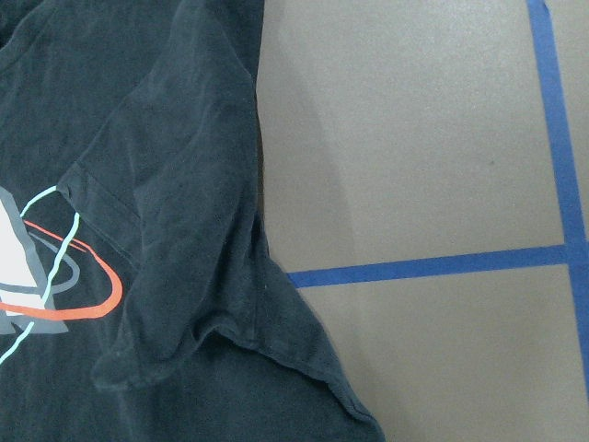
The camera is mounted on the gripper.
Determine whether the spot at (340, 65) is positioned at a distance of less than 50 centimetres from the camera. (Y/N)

Y

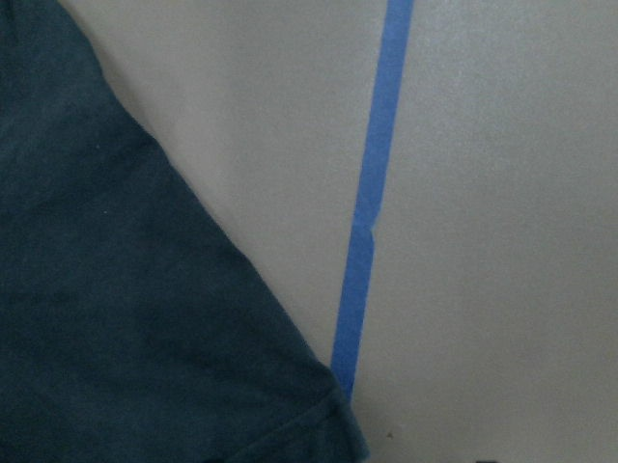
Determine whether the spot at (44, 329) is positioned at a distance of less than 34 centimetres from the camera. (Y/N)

Y

